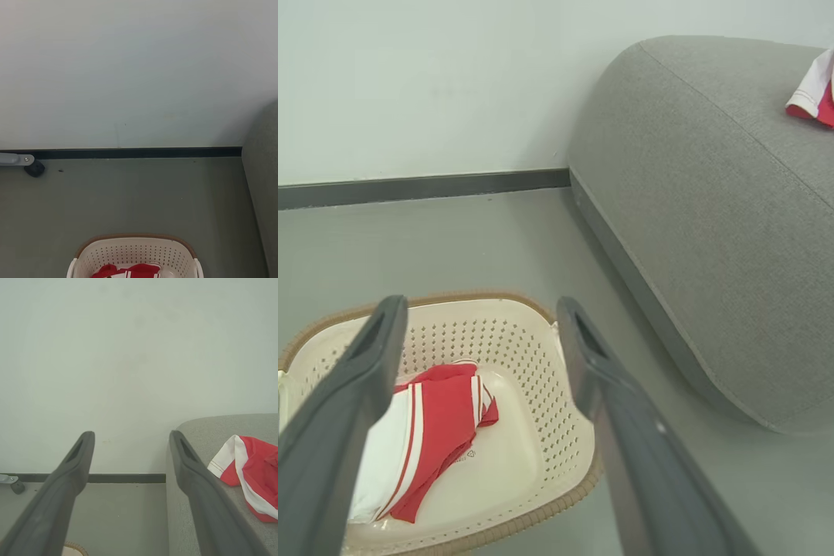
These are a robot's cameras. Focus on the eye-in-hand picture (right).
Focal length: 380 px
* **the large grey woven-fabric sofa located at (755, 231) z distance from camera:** 430mm
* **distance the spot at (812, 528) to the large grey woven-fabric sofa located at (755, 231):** 385mm
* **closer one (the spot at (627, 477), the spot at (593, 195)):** the spot at (627, 477)
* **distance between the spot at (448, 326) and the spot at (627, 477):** 390mm
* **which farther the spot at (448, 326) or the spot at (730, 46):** the spot at (730, 46)
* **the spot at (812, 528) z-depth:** 497mm
